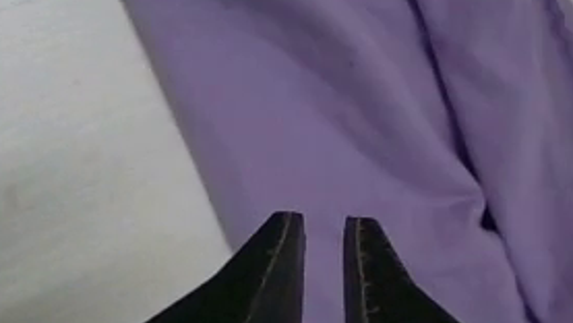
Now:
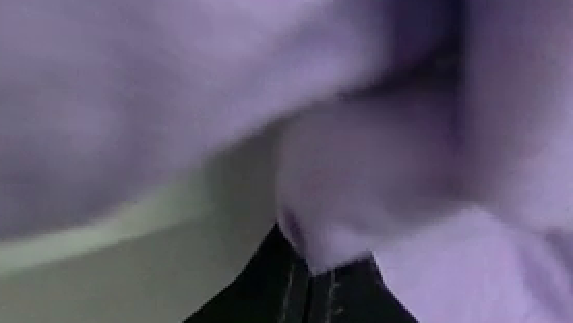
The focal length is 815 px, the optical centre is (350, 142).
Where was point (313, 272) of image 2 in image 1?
on the gripper
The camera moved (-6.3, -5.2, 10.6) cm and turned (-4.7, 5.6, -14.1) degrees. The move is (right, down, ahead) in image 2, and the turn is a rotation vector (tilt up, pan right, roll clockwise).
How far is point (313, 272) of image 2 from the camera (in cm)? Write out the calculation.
Same point in image 1: it moves with the camera, so can't triangulate
Depth by eye ≈ 11.3 cm
